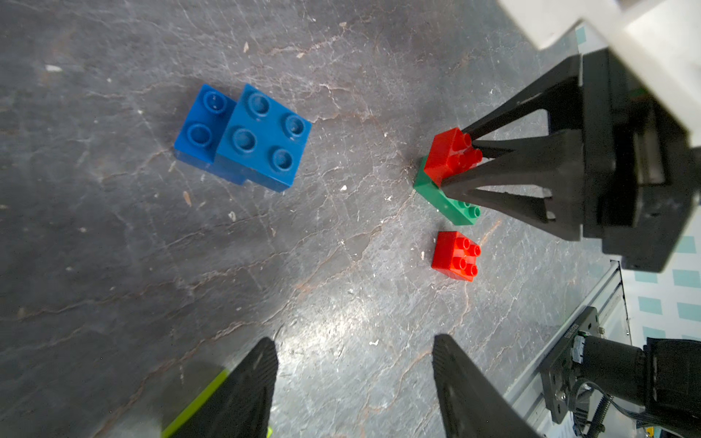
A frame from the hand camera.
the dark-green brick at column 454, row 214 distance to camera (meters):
0.211
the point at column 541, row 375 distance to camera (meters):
0.296
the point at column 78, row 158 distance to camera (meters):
0.101
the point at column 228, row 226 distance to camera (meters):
0.129
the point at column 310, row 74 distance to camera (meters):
0.162
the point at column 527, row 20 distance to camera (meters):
0.083
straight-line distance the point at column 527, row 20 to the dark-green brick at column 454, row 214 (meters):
0.145
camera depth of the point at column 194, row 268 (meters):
0.120
